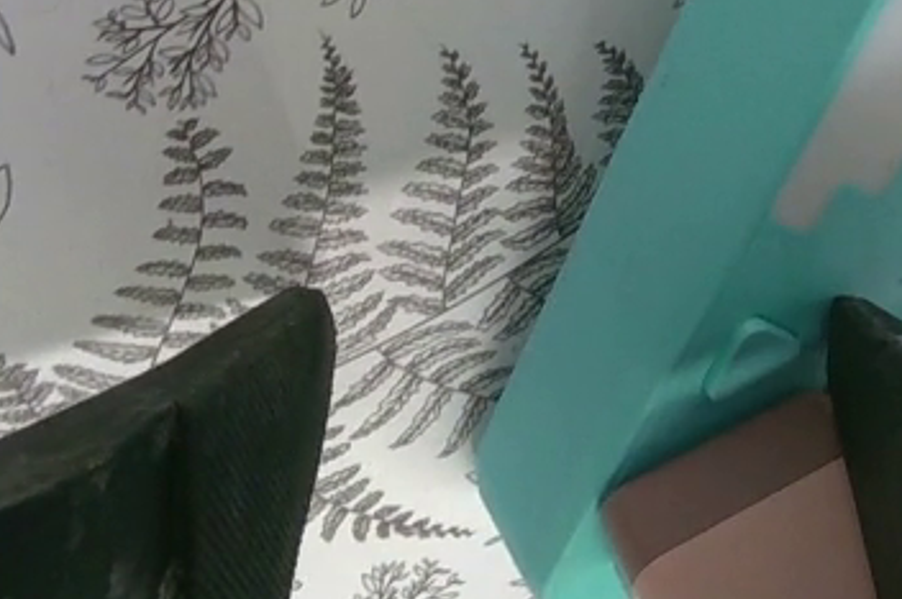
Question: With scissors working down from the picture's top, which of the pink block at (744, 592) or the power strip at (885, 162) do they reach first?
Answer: The power strip

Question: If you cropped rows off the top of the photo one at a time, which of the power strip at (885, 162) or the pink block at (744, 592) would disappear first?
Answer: The power strip

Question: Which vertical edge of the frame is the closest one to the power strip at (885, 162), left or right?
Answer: Right

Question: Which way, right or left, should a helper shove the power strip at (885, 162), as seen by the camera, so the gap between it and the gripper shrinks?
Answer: Left

